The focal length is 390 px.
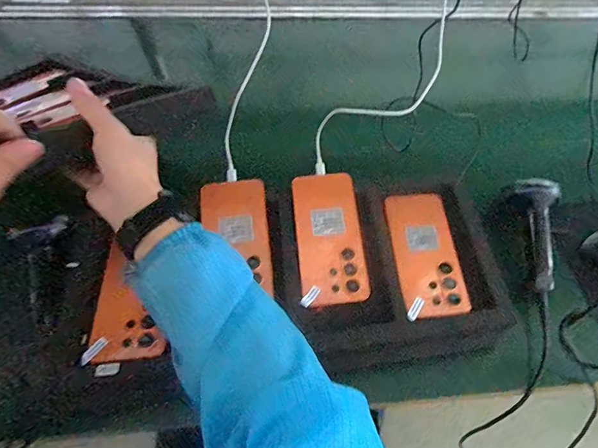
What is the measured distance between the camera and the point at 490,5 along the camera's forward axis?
877 mm

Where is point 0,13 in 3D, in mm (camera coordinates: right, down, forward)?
(-606, -432, 907)

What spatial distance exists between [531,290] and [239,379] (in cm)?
35.9

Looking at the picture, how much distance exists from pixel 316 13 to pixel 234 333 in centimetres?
77.4

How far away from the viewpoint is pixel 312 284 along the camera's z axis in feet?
1.474

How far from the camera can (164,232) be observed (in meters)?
0.349

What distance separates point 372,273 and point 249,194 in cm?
18.3

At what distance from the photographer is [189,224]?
1.168 feet

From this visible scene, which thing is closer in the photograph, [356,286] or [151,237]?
[151,237]

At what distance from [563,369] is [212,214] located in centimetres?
46.6

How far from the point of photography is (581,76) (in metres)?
0.916

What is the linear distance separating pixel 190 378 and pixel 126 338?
158 mm

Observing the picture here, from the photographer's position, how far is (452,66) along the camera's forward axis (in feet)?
2.933

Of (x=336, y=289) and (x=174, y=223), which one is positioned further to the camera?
(x=336, y=289)

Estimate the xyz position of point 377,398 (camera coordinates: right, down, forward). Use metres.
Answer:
(0.087, 0.194, 0.422)

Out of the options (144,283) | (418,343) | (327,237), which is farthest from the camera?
(327,237)

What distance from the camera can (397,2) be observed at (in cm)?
84.9

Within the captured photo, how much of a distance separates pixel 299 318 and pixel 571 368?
1.096 ft

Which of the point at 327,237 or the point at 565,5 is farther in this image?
the point at 565,5

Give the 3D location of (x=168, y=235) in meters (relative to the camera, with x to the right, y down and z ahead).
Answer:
(-0.108, 0.011, 0.348)

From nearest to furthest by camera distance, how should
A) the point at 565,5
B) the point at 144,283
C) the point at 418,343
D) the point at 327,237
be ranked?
the point at 144,283 → the point at 418,343 → the point at 327,237 → the point at 565,5

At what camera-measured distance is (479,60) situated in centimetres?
87.9

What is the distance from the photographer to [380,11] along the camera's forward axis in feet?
2.771
